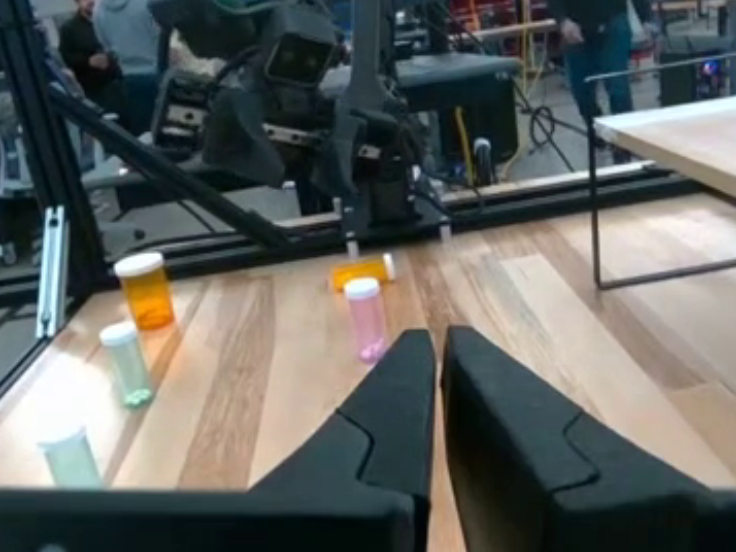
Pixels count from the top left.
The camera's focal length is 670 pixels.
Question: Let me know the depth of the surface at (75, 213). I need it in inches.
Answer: 28.9 in.

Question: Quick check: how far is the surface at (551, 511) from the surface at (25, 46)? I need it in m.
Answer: 0.753 m.

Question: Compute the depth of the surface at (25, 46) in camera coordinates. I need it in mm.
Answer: 666 mm.

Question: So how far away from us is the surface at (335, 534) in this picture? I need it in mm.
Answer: 35 mm.

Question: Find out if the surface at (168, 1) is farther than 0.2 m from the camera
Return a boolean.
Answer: True

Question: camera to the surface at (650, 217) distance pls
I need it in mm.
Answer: 673 mm.

